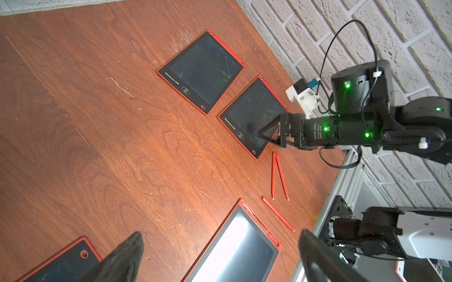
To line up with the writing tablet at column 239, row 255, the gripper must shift right.
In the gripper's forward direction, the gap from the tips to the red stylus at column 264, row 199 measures 21.4 cm.
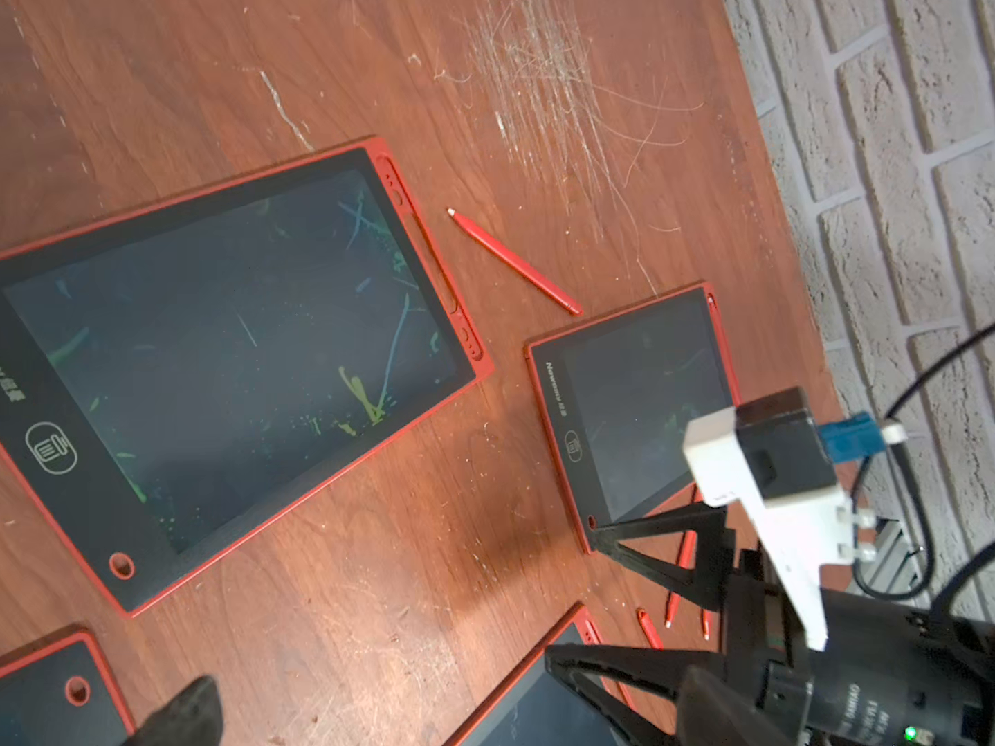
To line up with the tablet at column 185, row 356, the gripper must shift left.
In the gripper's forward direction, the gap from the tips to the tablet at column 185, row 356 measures 14.0 cm.
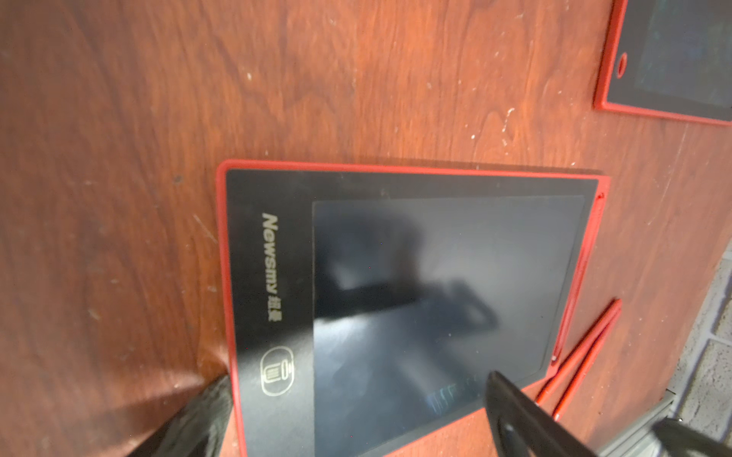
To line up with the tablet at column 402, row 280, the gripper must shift right.
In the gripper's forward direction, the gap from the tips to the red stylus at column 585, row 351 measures 8.6 cm.
